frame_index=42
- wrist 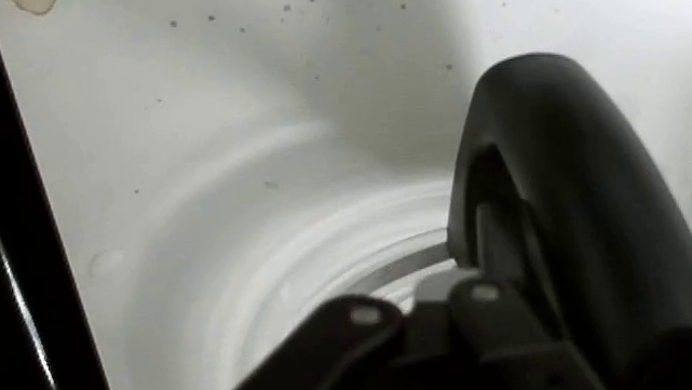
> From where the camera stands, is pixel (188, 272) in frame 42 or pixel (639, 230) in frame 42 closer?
Pixel (639, 230) in frame 42
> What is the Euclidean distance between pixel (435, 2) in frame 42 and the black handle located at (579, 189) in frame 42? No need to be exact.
Approximately 9 centimetres
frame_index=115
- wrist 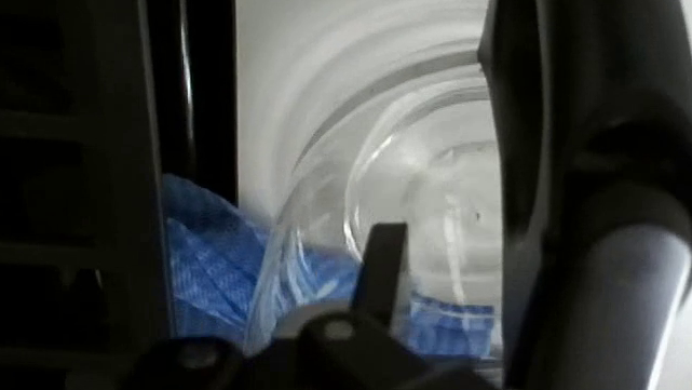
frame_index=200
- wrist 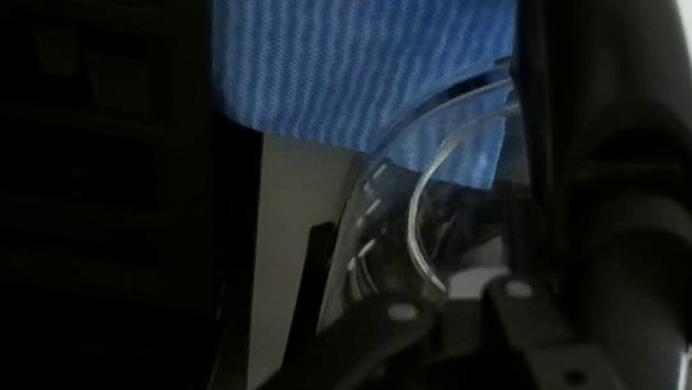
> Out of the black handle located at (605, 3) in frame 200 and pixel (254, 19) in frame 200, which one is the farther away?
Pixel (254, 19) in frame 200
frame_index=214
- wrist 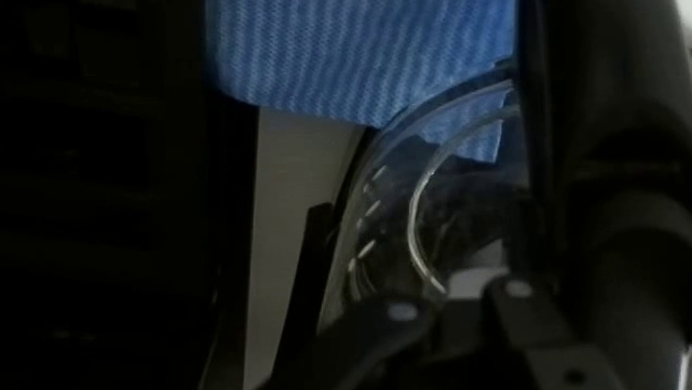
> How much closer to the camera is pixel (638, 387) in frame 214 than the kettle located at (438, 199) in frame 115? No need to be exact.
16 centimetres
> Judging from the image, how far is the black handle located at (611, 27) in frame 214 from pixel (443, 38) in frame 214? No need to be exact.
Approximately 15 centimetres
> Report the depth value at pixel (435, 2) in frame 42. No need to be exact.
Approximately 22 centimetres
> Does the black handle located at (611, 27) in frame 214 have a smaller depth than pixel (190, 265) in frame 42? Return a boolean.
True
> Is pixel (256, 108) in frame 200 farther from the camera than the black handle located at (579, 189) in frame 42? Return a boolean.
True
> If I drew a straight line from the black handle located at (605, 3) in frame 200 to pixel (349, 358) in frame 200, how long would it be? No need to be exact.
Approximately 9 centimetres
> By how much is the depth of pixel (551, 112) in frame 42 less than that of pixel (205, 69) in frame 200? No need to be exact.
15 centimetres
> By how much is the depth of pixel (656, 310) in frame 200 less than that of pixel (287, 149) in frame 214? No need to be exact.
23 centimetres
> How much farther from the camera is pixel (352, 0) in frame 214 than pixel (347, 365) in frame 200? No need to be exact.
18 centimetres
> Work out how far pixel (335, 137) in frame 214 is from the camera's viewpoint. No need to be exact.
Approximately 36 centimetres
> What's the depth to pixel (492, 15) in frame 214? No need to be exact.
Approximately 29 centimetres
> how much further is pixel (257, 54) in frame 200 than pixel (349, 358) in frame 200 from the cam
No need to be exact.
Approximately 20 centimetres
